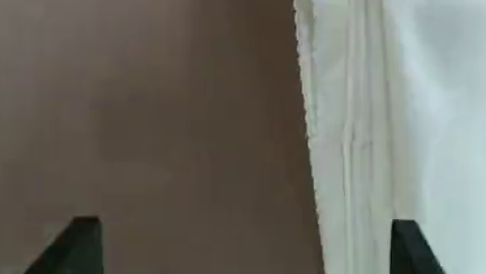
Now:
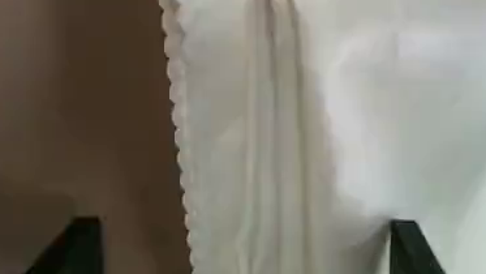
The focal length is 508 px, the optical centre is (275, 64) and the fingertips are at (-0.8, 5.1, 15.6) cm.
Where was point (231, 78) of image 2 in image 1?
[337, 35]
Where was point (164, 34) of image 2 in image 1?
[294, 11]
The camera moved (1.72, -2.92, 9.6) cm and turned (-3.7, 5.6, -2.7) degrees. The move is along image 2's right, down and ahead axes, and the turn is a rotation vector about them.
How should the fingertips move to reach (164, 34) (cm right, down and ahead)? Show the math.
Same point in image 1: (294, 11)
Lens distortion: small
Without the rotation = (294, 11) rotated by (3.7, -5.6, 2.7) degrees = (248, -23)
Shift in x = 248 - 164 = 84 px
Pixels from centre = 248 - 275 = -27 px
Depth = (focal length × move right - pixels from centre × move ahead) / shift = (508 × 1.72 - (-27) × 9.6) / 84 = (873.76 - (-259.2)) / 84 = 1132.96 / 84 = 13.5 cm
Right of the camera = (x - centre x) × depth / focal length = (164 - 275) × 13.5 / 508 = -2.9 cm
Down from the camera = (y - centre y) × depth / focal length = (34 - 64) × 13.5 / 508 = -0.8 cm
Offset = (right, down, depth) - fingertips = (-2.9, -0.8, 13.5) - (-0.8, 5.1, 15.6) = (-2.1, -5.9, -2.1) cm
Would the fingertips close on that exact spot? no
